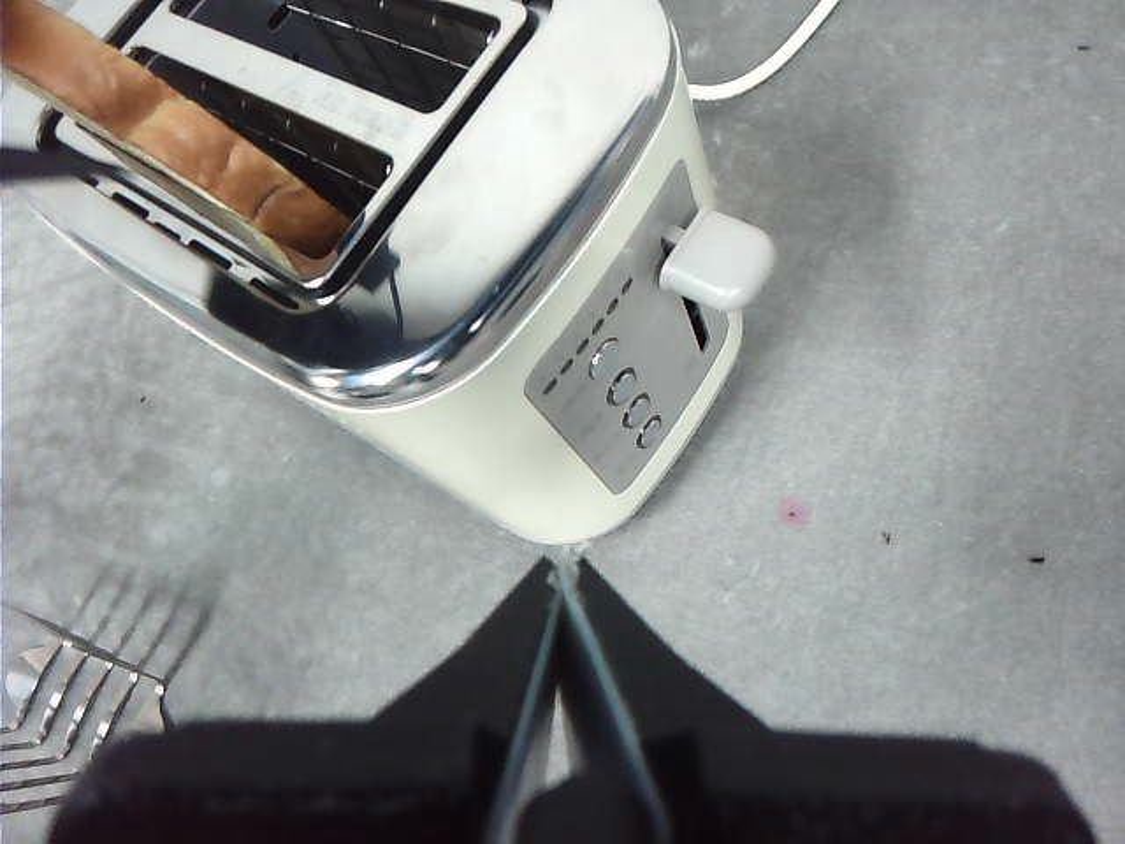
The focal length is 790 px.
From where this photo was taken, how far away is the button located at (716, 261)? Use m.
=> 0.24
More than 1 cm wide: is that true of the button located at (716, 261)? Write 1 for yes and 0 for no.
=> 1
